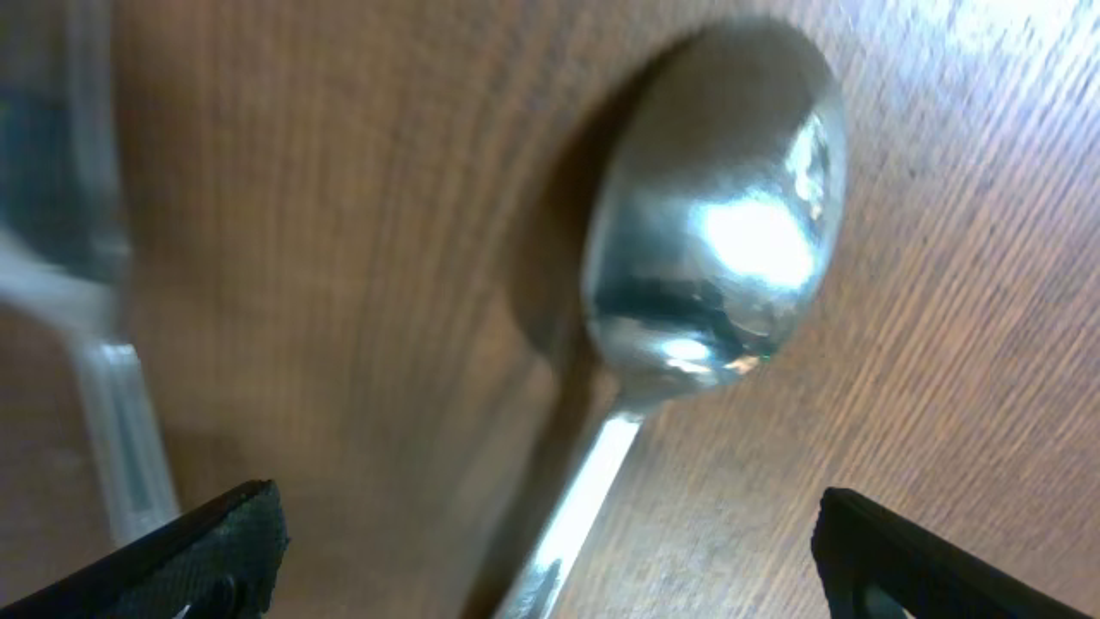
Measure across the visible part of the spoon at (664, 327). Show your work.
Physical size ≈ 3.4 cm
Endpoints: (584, 302), (765, 359)
Size in the image = √((765 − 584)² + (359 − 302)²) = 190 px
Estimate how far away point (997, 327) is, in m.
0.12
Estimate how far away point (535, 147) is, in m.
0.10
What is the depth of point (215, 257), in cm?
10.2
